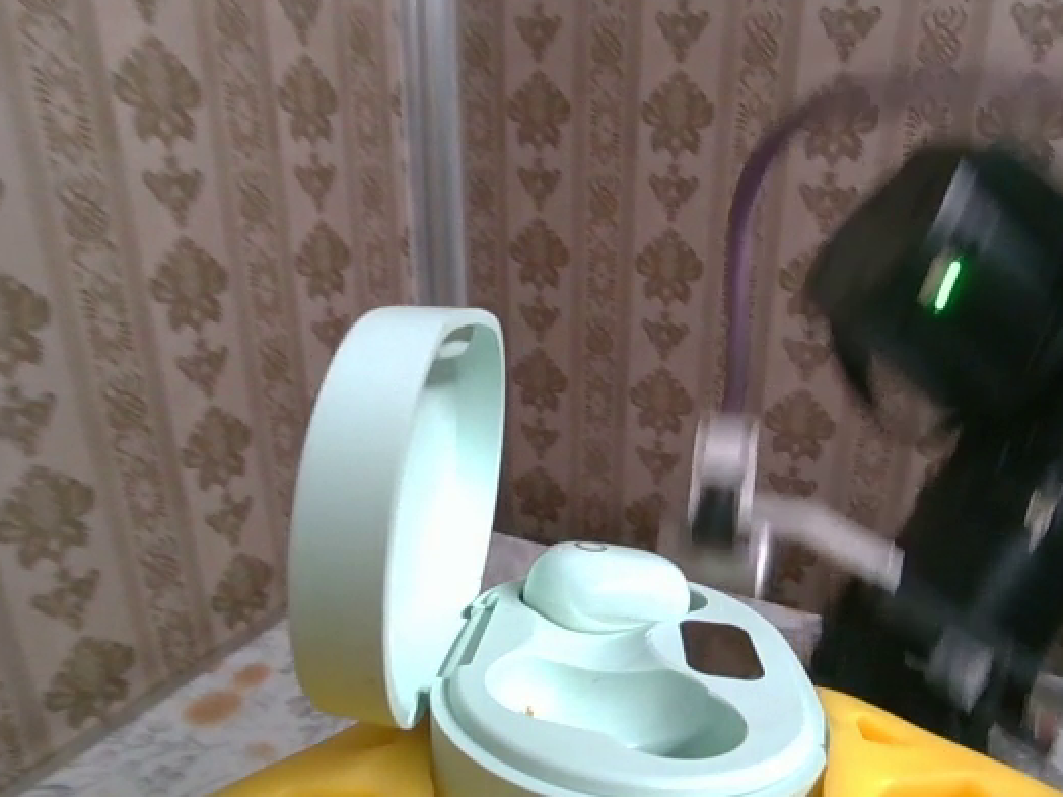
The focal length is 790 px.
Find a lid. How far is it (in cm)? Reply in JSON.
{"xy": [396, 483], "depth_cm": 5.9}
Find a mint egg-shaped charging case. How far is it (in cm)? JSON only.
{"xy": [668, 694], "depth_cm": 8.1}
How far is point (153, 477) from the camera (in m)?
0.604
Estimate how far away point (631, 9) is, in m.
0.688
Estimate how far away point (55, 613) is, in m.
0.553
